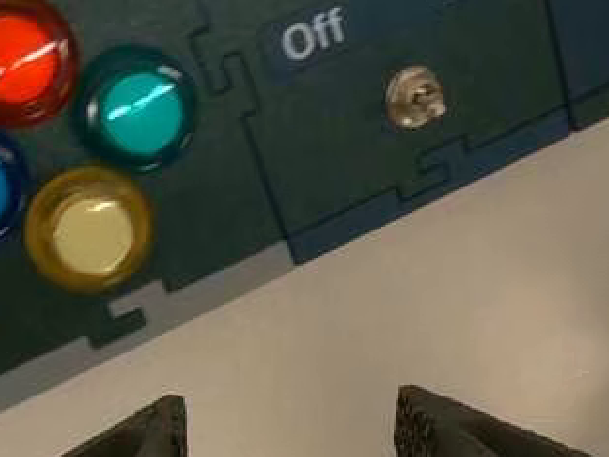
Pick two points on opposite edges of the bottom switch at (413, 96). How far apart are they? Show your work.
Real size ≈ 1.8 cm
Edges: (406, 67), (421, 128)
Size in pixels = sqrt((421 - 406)^2 + (128 - 67)^2) = 63 px
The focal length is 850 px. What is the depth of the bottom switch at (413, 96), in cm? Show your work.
Depth = focal length * real size / size in pixels = 850 * 1.8 / 63 = 24.3 cm
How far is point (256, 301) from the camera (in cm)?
34.0
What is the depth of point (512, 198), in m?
0.364
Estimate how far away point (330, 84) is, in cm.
23.6
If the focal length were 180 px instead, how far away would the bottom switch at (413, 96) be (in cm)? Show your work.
Depth = focal length * real size / size in pixels = 180 * 1.8 / 63 = 5.1 cm
